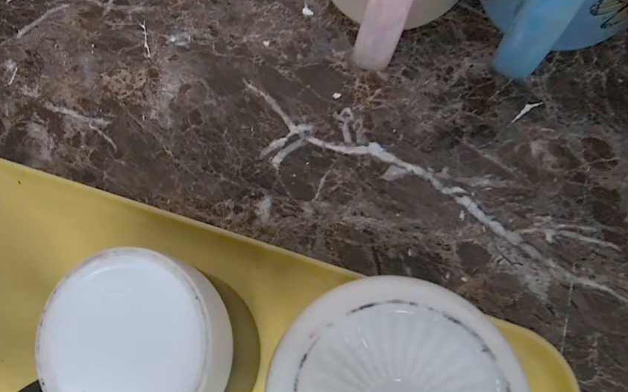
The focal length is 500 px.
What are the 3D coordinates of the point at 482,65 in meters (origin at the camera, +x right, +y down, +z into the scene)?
(0.090, -0.067, 0.328)

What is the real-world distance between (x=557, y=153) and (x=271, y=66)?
164 mm

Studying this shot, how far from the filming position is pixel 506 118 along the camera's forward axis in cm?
31.8

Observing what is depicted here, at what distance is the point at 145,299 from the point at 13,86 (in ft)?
0.734

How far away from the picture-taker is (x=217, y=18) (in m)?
0.331

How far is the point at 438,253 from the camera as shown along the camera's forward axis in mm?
292

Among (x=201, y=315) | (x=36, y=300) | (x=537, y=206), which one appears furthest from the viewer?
(x=537, y=206)

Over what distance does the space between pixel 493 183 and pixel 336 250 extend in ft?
0.296

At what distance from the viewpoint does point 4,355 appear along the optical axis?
25.4 centimetres

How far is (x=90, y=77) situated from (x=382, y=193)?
0.196 m

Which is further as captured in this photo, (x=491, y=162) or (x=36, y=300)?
(x=491, y=162)

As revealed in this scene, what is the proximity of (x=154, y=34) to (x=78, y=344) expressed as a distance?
0.722 feet

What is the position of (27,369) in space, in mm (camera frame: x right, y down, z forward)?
(-165, 94, 253)

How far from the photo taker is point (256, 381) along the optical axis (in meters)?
0.261

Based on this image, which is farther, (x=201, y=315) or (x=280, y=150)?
(x=280, y=150)

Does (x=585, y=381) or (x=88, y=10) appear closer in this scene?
(x=585, y=381)

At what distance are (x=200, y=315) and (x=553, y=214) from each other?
210 mm

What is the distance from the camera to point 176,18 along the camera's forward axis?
0.329 m

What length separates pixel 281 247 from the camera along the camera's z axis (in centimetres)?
28.8

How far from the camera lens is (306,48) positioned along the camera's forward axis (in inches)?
12.87

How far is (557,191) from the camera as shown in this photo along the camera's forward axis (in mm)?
307

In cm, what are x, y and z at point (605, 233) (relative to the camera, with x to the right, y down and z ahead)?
(14.4, 2.1, 30.1)

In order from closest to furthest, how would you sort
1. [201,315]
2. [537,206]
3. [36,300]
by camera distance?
1. [201,315]
2. [36,300]
3. [537,206]
